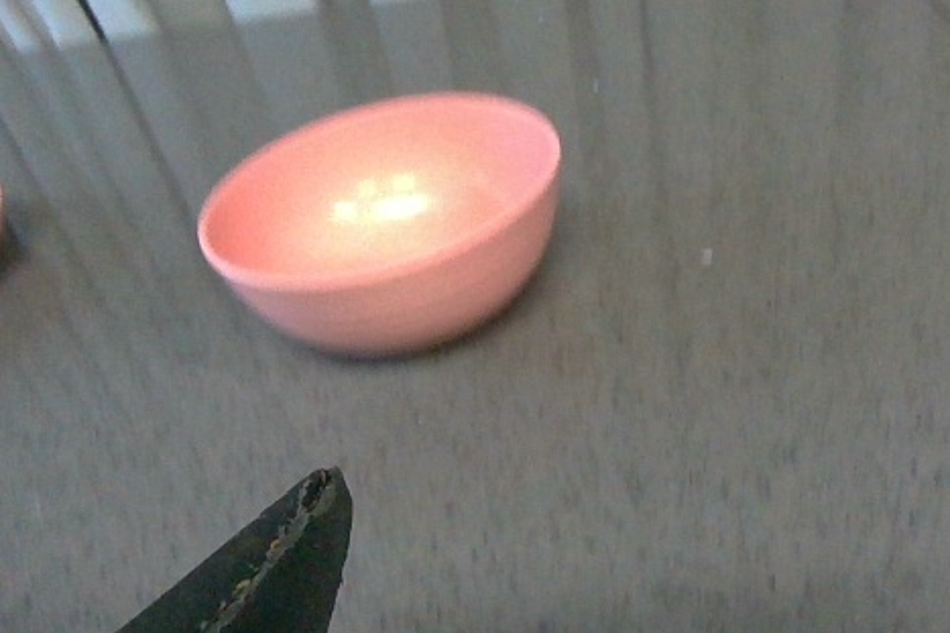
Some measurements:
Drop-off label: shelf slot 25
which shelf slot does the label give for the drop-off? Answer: Slot 25
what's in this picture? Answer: A shiny pink bowl sits on a streaky grey surface, with a dark, worn gripper tip poking in from the bottom left and a sliver of something reddish at the left edge.
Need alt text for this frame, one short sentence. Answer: A pink bowl on a grey surface with a dark gripper tip in the foreground.
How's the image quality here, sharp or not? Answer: Soft and a bit grainy
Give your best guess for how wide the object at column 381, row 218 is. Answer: 11.7 cm
